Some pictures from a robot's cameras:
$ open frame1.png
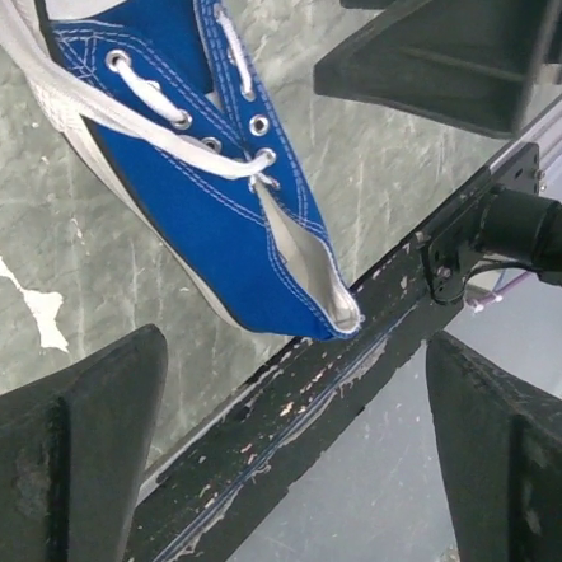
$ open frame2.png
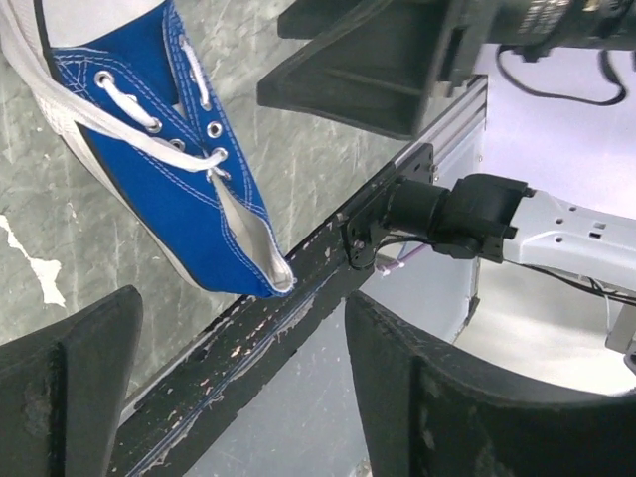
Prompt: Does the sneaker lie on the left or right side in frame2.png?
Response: left

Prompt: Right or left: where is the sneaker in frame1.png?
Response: left

